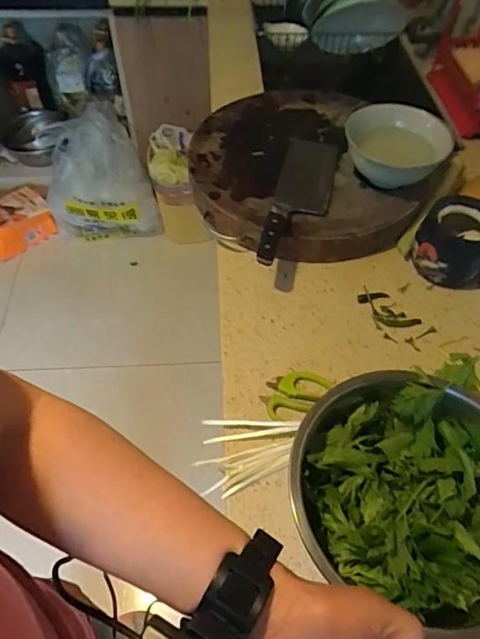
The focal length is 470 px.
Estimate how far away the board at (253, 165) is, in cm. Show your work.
Endpoints: (189, 173), (445, 173)
Real span: about 42.7 cm
Span in pixels = 445 - 189 = 256 px
Depth = focal length * real span / span in pixels = 470 * 42.7 / 256 = 78.4 cm
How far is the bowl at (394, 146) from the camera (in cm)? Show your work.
Endpoints: (347, 146), (454, 146)
Real span: about 16.5 cm
Span in pixels = 454 - 347 = 107 px
Depth = focal length * real span / span in pixels = 470 * 16.5 / 107 = 72.5 cm
